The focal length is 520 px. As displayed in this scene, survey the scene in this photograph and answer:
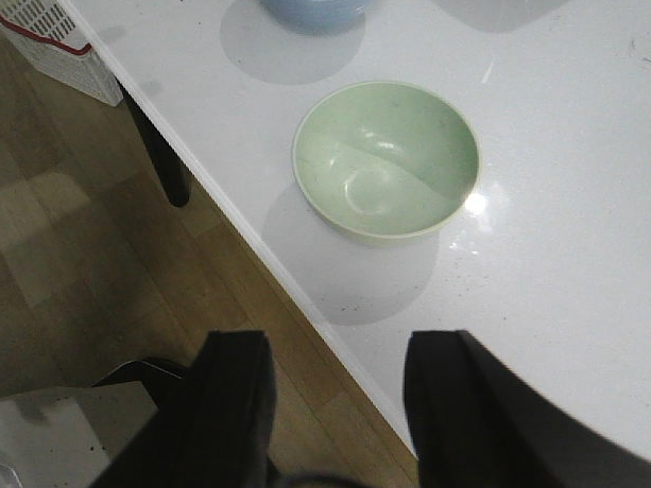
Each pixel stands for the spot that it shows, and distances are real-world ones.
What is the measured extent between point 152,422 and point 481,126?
42.3 centimetres

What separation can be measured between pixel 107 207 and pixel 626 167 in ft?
3.884

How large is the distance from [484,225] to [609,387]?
0.460 ft

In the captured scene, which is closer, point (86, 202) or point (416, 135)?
point (416, 135)

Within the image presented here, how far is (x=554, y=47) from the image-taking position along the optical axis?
49.3 centimetres

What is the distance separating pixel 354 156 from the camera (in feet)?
1.360

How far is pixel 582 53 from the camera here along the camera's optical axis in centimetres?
48.9

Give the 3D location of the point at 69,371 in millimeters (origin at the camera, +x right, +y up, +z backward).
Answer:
(-551, -275, -1145)

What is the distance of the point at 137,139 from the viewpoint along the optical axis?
1.396 metres

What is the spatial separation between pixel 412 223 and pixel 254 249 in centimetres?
12.1

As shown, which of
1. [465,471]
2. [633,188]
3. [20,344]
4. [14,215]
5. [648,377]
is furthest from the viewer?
[14,215]

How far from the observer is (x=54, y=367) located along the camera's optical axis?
114.8 cm

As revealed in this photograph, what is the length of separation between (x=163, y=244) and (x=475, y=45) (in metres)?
0.962

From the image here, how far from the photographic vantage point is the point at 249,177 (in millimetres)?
426

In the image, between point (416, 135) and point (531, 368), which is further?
point (416, 135)

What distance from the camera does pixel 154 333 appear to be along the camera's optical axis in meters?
1.181

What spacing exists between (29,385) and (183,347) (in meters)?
0.325

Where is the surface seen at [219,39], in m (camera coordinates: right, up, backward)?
(-0.100, 0.192, -0.489)

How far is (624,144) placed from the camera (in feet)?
1.461

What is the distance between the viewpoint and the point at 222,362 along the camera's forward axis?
98mm

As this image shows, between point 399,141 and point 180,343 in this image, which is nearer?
point 399,141

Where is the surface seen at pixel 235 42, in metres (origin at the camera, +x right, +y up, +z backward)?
(-0.085, 0.189, -0.488)

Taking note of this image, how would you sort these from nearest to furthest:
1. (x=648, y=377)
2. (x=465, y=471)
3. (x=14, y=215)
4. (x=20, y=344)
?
(x=465, y=471), (x=648, y=377), (x=20, y=344), (x=14, y=215)
